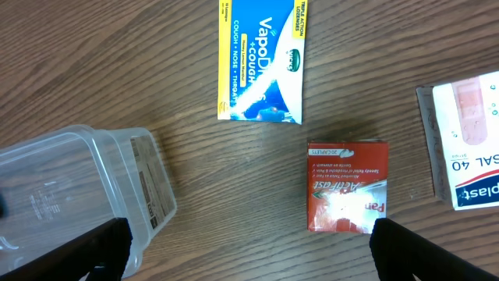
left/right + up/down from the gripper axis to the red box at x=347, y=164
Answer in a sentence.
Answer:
Go 0.090m right and 0.044m down.
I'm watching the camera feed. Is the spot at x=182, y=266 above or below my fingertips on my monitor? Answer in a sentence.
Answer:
In the image, the spot at x=182, y=266 is below the fingertips.
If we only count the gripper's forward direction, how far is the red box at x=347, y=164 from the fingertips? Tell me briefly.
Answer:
0.127m or so.
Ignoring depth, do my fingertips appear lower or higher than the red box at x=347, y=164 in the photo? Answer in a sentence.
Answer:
In the photo, the fingertips appear lower than the red box at x=347, y=164.
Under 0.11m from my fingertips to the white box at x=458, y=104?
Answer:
Nope
